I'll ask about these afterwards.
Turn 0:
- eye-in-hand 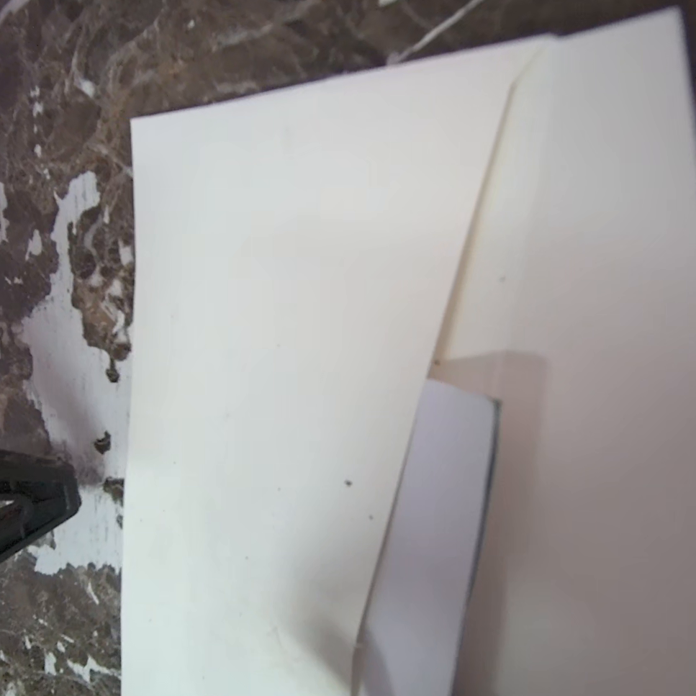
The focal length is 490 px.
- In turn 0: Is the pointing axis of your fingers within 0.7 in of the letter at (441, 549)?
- no
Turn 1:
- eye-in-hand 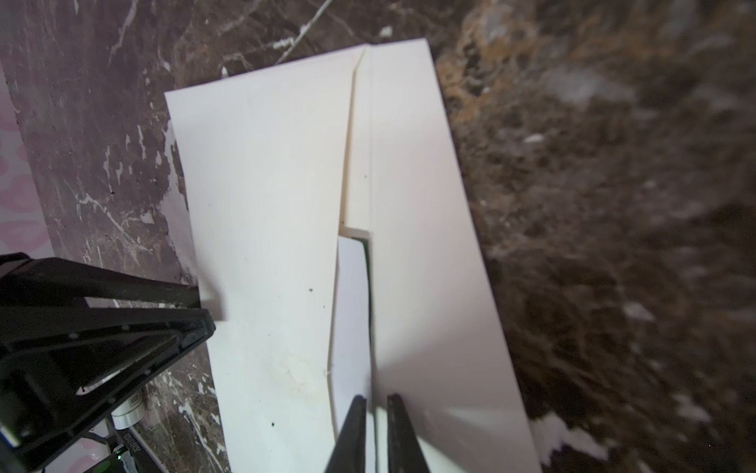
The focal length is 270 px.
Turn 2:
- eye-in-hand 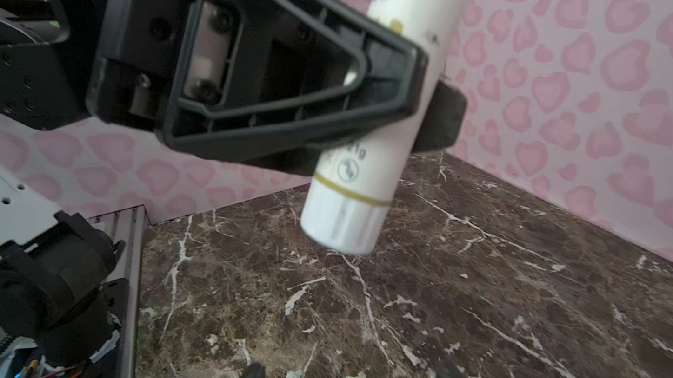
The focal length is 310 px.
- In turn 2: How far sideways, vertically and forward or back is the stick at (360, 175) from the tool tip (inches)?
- right 0.2 in / up 2.0 in / forward 0.5 in
